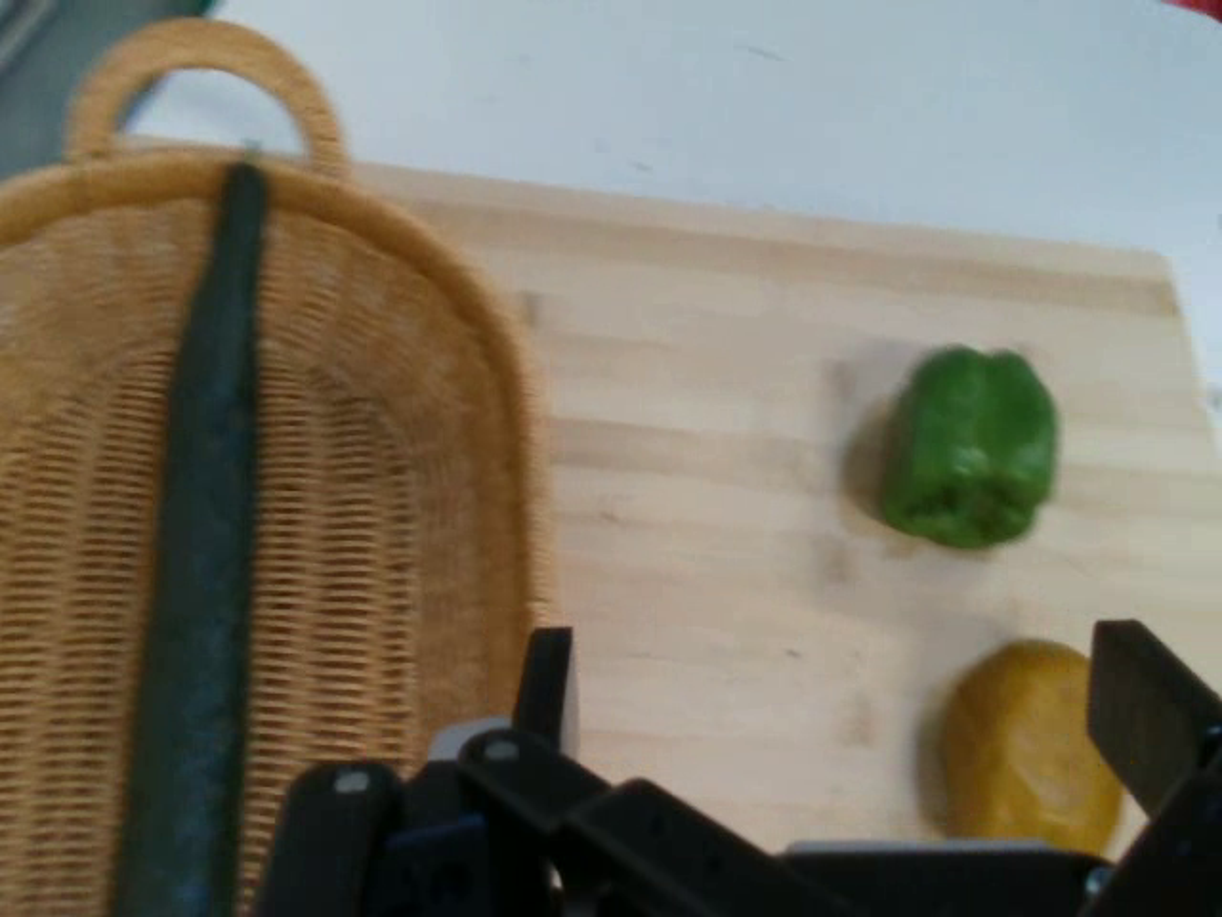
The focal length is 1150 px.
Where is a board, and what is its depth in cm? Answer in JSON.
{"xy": [724, 554], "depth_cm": 50.7}
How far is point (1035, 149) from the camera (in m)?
0.673
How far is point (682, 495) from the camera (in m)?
0.519
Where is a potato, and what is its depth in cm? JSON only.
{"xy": [1024, 747], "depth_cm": 42.8}
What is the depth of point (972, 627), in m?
0.508
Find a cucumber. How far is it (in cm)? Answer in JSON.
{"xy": [201, 554], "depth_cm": 40.5}
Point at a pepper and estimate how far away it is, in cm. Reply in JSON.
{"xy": [970, 444], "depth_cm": 47.7}
